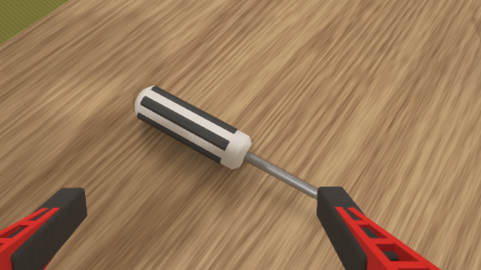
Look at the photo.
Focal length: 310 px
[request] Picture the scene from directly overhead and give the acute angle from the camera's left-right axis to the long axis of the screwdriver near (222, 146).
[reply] 28°
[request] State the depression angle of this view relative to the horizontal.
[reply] 66°
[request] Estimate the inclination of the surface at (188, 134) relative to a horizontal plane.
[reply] 53°
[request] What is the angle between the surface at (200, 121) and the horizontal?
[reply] 8°
